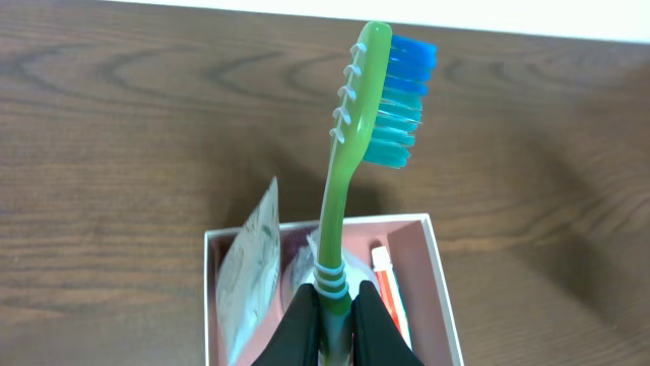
Of pixel (254, 94) and pixel (104, 172), the lower depth value goes to pixel (104, 172).
Pixel (217, 122) has a depth from the camera of 37.4 centimetres.
Comparing pixel (534, 74) and pixel (68, 104), the more distant object is pixel (534, 74).
The depth at pixel (488, 288) is 38.7 centimetres.
Seen from the camera, pixel (515, 270) lies at a depth of 40.3 centimetres.
